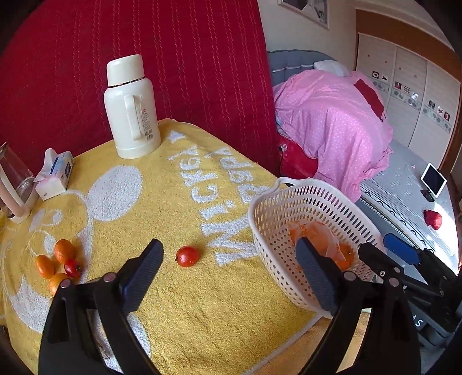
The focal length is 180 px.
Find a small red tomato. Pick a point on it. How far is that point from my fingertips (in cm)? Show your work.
Where the fingertips would meet: at (228, 236), depth: about 13.1 cm
Small red tomato: at (187, 256), depth: about 19.8 cm
Ahead = object depth - fingertip depth = 19.8 - 13.1 = 6.7 cm
Right of the fingertips: about -4.9 cm
Down from the fingertips: about 4.4 cm
Total distance = sqrt(ahead^2 + right^2 + down^2) = sqrt(6.7^2 + (-4.9)^2 + 4.4^2) = 9.4 cm
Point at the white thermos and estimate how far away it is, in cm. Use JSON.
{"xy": [131, 107], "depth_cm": 27.6}
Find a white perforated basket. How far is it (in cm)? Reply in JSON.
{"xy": [260, 202], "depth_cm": 19.7}
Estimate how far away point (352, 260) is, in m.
0.182
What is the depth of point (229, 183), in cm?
31.7
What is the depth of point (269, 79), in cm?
95.9
